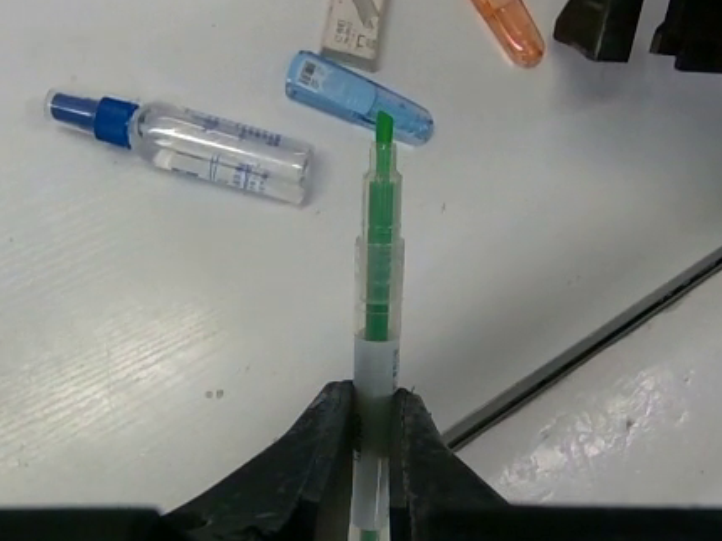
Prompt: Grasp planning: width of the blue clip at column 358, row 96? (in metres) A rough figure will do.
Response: 0.03 m

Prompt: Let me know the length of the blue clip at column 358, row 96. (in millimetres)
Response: 85 mm

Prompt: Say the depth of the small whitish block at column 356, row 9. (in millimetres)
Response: 360 mm

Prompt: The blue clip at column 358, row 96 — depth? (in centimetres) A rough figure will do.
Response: 36 cm

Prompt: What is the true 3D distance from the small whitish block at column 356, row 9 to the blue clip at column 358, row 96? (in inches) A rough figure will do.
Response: 2 in

